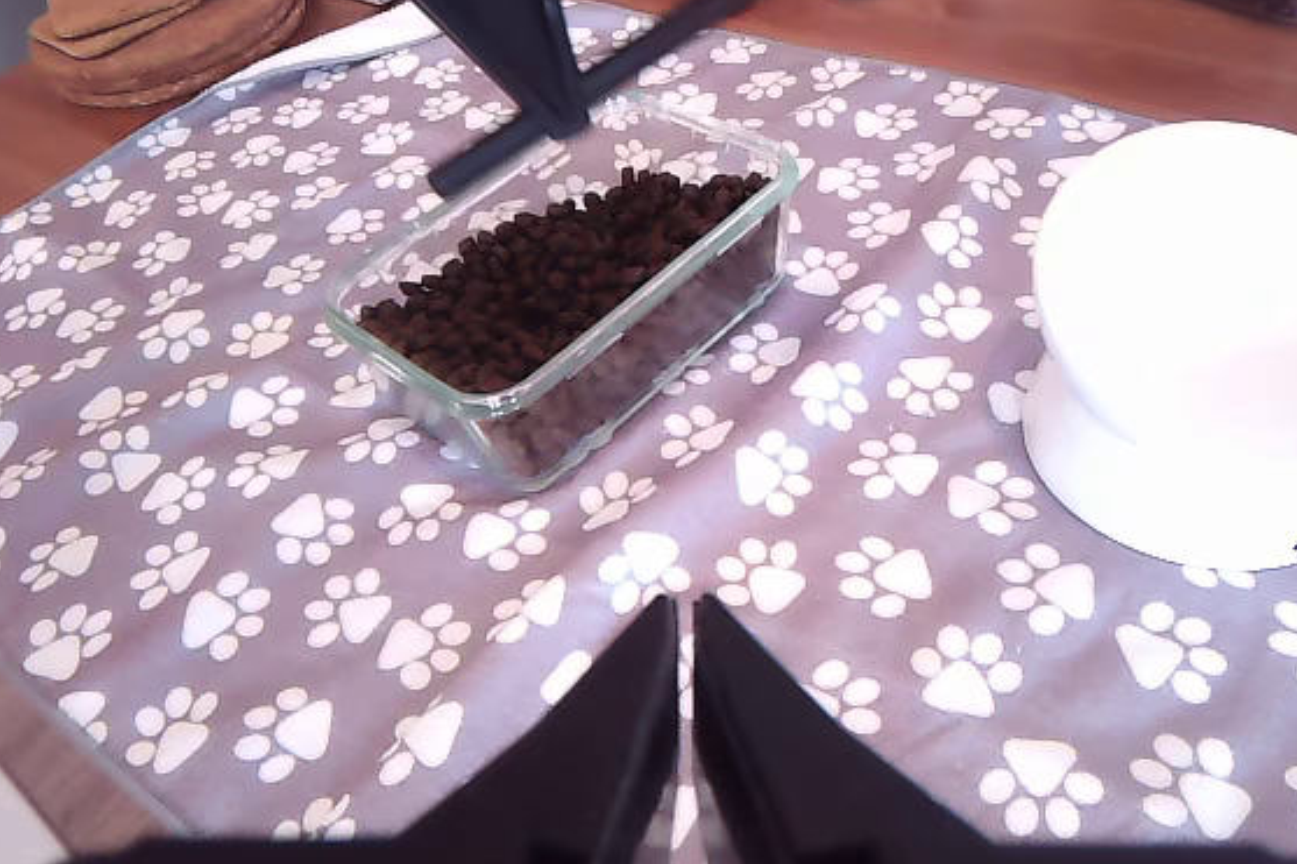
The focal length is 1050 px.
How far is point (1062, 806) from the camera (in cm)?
30.4
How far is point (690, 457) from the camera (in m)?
0.416
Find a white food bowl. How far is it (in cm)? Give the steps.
Location: (1214, 399)
Opposite edges: (1200, 565), (1230, 123)
Span in the image = sqrt((1230 - 1200)^2 + (565 - 123)^2) = 443 px
Real span ≈ 15.0 cm
Depth = focal length * real span / span in the image = 1050 * 15.0 / 443 = 35.6 cm
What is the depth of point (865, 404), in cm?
42.2
